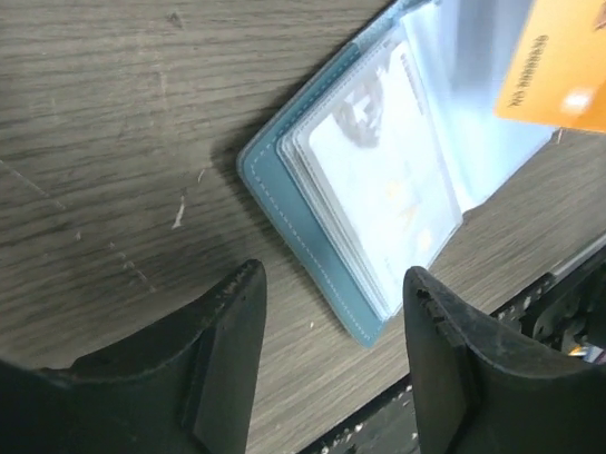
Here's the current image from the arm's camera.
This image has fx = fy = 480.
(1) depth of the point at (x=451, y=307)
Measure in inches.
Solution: 4.0 in
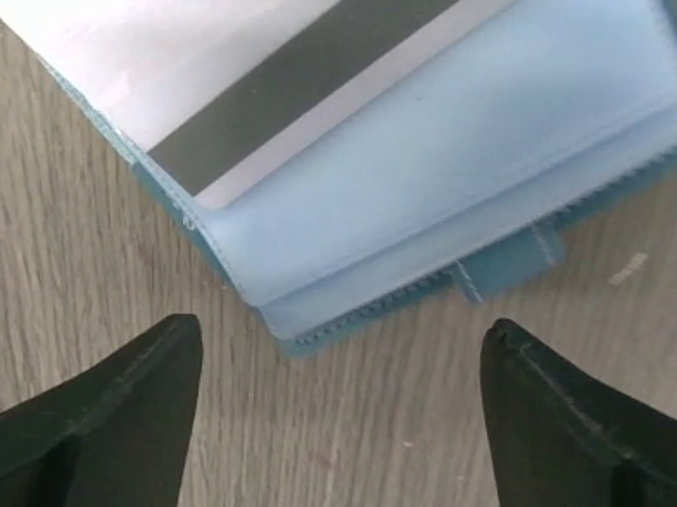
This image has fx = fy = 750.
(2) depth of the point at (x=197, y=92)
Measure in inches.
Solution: 5.1 in
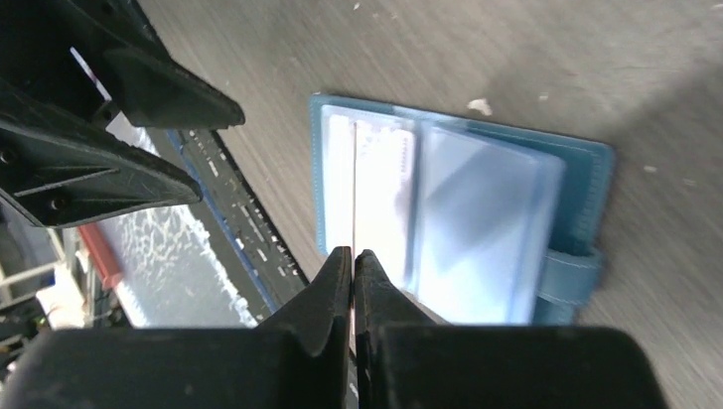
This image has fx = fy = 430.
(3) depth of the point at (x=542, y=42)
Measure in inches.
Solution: 6.2 in
